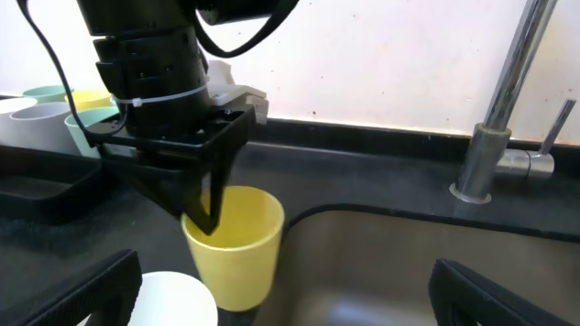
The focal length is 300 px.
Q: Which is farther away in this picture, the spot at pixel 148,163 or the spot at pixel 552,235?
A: Measured from the camera, the farther of the spot at pixel 148,163 and the spot at pixel 552,235 is the spot at pixel 552,235.
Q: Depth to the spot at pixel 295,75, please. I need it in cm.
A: The distance from the camera to the spot at pixel 295,75 is 47.7 centimeters.
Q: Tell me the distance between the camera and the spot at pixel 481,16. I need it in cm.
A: The spot at pixel 481,16 has a depth from the camera of 38.7 centimeters.
